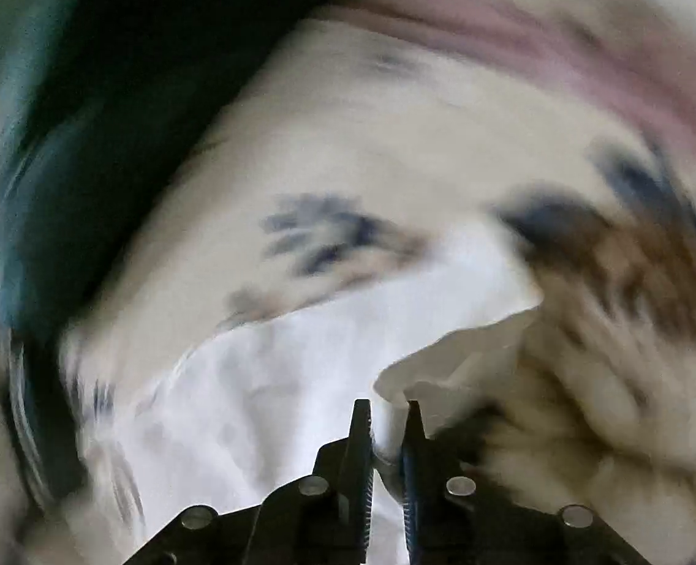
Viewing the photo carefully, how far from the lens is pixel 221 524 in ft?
0.207

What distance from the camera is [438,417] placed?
0.366 ft

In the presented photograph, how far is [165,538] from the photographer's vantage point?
55mm

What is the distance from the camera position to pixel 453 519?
62mm

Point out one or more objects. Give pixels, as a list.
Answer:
- pinkish band [664, 83]
- white garment [278, 383]
- dark teal cloth [100, 157]
- patterned bedspread [621, 401]

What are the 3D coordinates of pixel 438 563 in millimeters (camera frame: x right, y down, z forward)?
(16, 52, 55)

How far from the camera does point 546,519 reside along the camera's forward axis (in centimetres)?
5.5

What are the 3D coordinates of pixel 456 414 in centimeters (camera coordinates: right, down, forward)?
(3.4, 4.2, 11.1)

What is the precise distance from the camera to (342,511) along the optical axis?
0.223 feet

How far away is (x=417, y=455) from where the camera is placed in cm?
8.2

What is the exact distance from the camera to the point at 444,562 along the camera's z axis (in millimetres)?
55

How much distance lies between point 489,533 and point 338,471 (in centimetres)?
3.9
